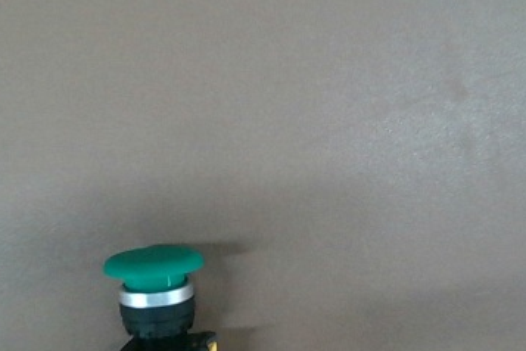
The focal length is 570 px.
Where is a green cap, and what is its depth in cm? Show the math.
Location: (149, 270)
Endpoints: (113, 277), (202, 260)
Size in the image = sqrt((202 - 113)^2 + (277 - 260)^2) = 91 px
Real size: about 3.4 cm
Depth = focal length * real size / size in the image = 570 * 3.4 / 91 = 21.3 cm
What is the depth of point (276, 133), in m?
0.239
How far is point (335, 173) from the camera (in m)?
0.241
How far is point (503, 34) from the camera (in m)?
0.232
